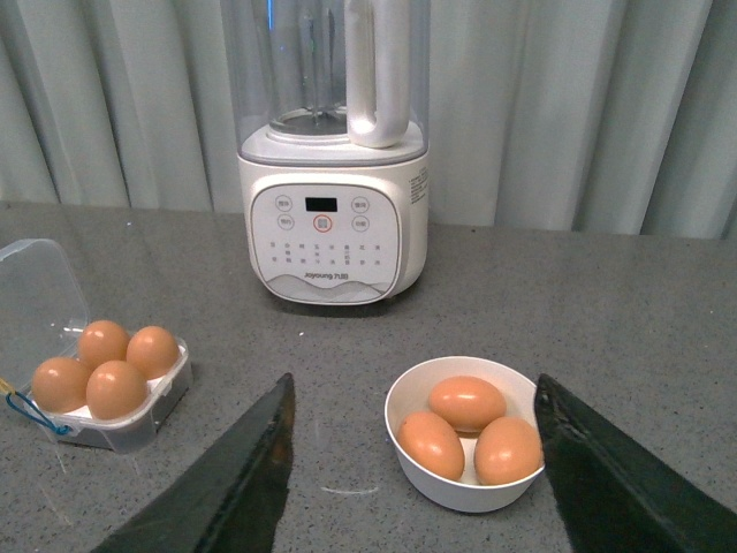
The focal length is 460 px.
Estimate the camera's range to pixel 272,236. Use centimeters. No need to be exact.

45

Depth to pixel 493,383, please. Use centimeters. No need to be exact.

36

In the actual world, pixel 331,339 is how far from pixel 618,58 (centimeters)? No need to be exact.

54

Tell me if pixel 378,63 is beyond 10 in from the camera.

Yes

